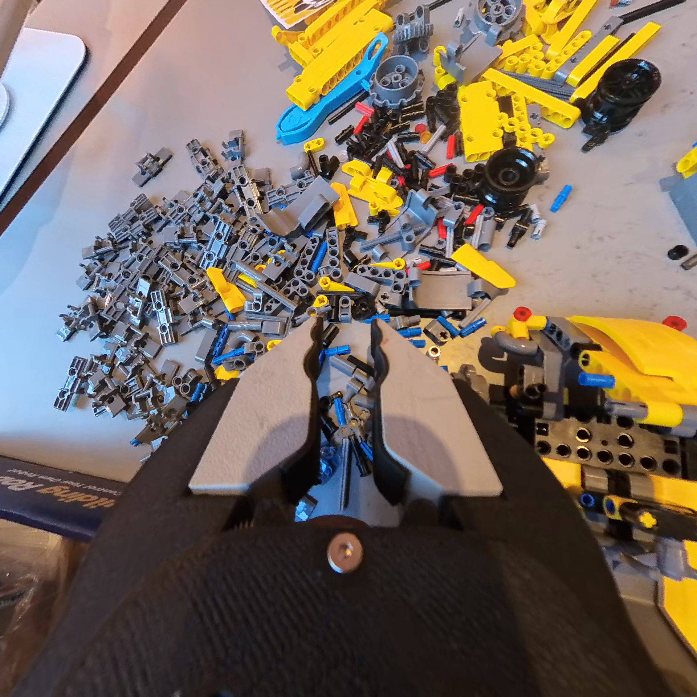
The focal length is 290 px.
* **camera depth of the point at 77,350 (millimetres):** 219
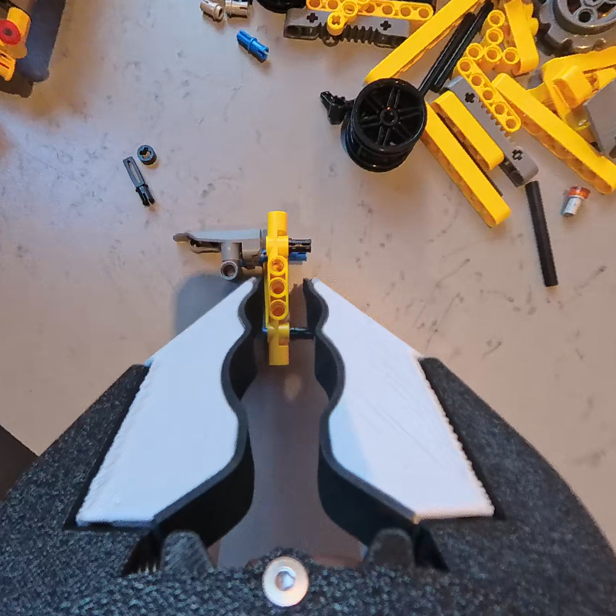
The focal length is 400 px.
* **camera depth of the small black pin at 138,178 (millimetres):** 174
